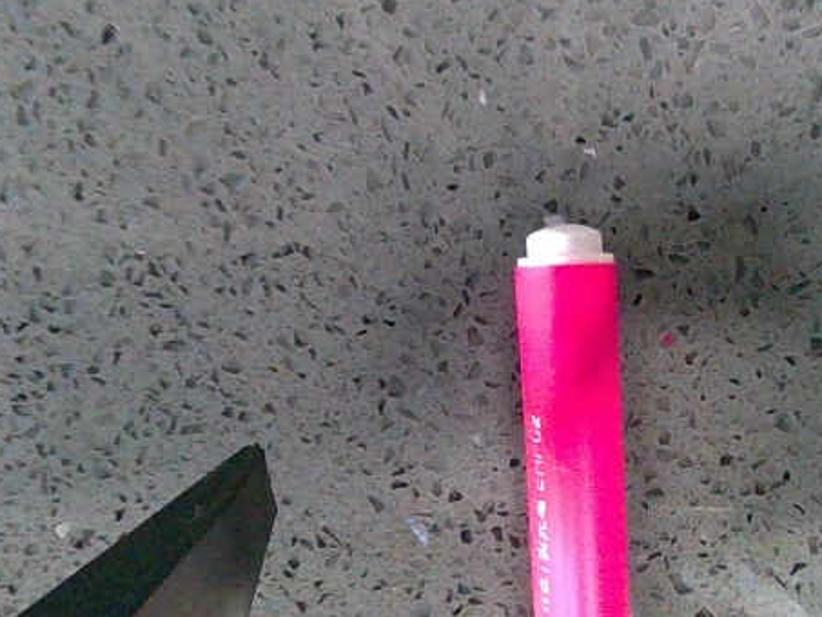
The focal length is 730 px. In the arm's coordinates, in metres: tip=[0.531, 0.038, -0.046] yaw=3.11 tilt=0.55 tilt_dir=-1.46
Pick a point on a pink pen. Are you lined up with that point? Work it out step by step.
Pink pen: pixel (567, 282)
Going straight down, the gripper lands at: (555, 458)
Error right in the picture: about 0.001 m
Error up in the picture: about 0.027 m
Picture right, in the arm's axes = (cos(yaw), sin(yaw)) = (cos(3.11), sin(3.11)) = (-1.000, 0.032)
Picture up, in the arm's axes = (-sin(yaw), cos(yaw)) = (-0.032, -1.000)
Move = error right * picture right + error up * picture up = 0.001 * (-1.000, 0.032) + 0.027 * (-0.032, -1.000) = (-0.002, -0.027) m
New position = tip + move = (0.531, 0.038) + (-0.002, -0.027) = (0.529, 0.011) m
Length of the move = sqrt((-0.002)^2 + (-0.027)^2) = 0.027 m
Lined up (within 0.02 m)? 0.027 >= 0.02, so no
